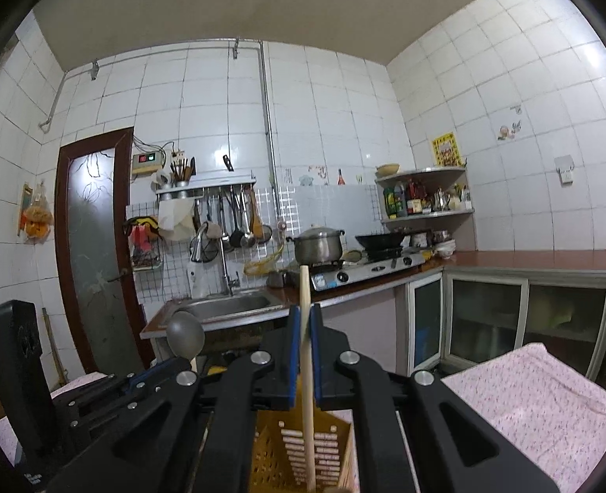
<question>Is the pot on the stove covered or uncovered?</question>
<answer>The silver pot has its lid on.</answer>
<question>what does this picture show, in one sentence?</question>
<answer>A robot gripper with a pale wooden stick between its fingers, above a yellow slotted container in a white-tiled kitchen.</answer>
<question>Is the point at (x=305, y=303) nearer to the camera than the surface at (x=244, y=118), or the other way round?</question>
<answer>point at (x=305, y=303)</answer>
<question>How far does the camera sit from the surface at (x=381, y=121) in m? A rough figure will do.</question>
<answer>1.9</answer>
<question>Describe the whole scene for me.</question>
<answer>It's a kitchen with white tiled walls, a sink and a gas stove along a corner counter, and utensils hanging on the wall. A dark-framed door with a frosted panel is on the left, and shelves with bottles and glass-fronted cabinets are on the right. In the foreground, black gripper fingers are around a pale wooden stick above a yellow slotted container.</answer>
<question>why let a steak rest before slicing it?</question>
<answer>Resting helps the meat hold on to its juices, so less runs out when you cut it.</answer>
